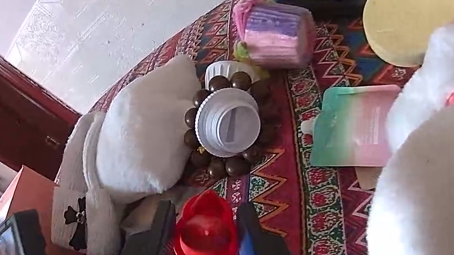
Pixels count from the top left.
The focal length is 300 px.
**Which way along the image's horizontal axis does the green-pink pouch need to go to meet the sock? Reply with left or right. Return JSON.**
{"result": "left"}

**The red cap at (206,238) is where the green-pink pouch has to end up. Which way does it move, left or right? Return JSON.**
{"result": "left"}

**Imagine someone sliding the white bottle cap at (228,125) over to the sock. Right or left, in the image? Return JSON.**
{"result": "left"}

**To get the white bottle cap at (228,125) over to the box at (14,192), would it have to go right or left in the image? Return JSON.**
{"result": "left"}

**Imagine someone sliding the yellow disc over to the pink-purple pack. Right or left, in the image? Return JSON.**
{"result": "left"}

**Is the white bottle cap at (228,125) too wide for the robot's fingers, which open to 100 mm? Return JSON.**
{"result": false}

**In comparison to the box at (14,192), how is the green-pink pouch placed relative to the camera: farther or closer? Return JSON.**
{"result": "closer"}

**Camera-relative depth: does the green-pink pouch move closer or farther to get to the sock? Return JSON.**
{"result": "farther"}

